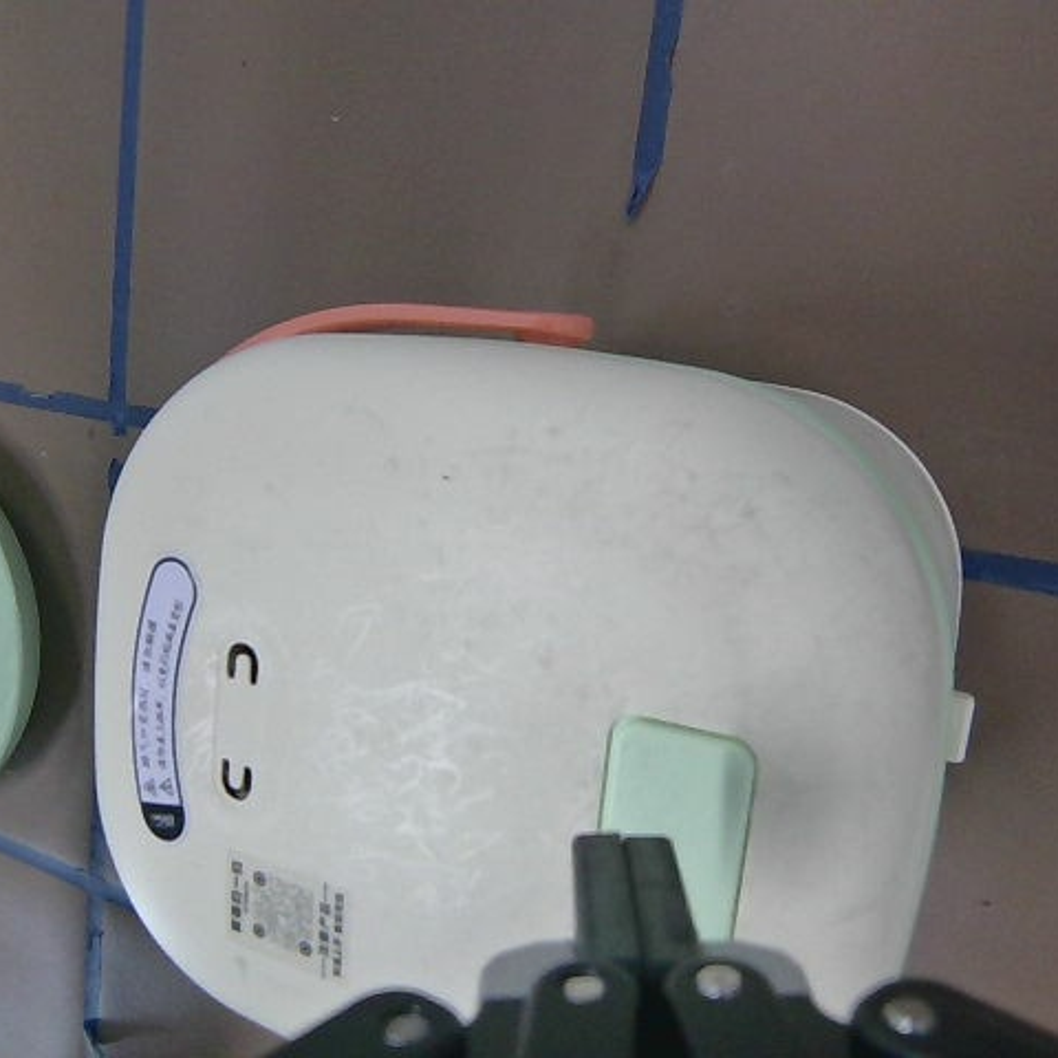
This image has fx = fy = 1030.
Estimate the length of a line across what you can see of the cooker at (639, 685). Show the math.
Physical size: about 18.2 cm
Opposite edges: (95, 685), (953, 685)
Apparent size = 953 - 95 = 858 px
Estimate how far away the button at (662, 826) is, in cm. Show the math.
Physical size: about 2.6 cm
Opposite edges: (600, 816), (748, 840)
Apparent size = sqrt((748 - 600)^2 + (840 - 816)^2) = 150 px
Depth = focal length * physical size / apparent size = 1030 * 2.6 / 150 = 17.9 cm
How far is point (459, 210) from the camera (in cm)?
38.9
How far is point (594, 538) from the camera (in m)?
0.179
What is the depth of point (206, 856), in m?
0.221
